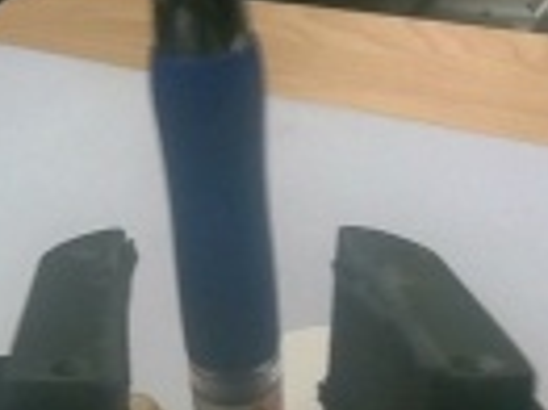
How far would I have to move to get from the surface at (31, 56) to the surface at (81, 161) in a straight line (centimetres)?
about 11.1cm
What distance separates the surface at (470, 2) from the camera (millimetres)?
about 1780mm
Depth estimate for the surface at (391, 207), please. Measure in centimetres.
about 31.8cm
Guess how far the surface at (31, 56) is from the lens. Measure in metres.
about 0.460m
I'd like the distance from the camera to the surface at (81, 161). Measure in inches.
about 14.8in
